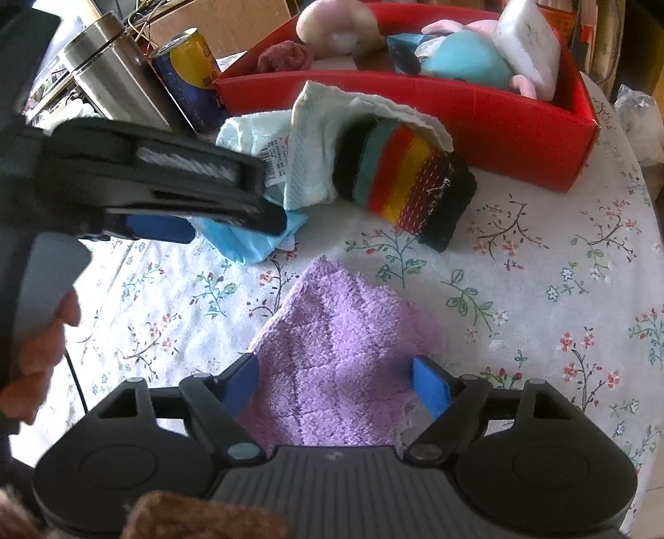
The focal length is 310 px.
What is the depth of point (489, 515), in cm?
3.6
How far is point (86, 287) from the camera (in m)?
0.245
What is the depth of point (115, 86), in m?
0.173
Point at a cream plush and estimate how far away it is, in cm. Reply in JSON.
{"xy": [335, 25], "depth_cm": 21.0}
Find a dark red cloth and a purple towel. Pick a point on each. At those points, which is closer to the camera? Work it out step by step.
Dark red cloth: at (286, 56), depth ~ 20.7 cm
Purple towel: at (335, 356), depth ~ 14.2 cm
Compare the depths: 14.2 < 20.7
Closer: purple towel
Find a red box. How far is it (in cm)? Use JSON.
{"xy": [477, 111], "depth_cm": 14.7}
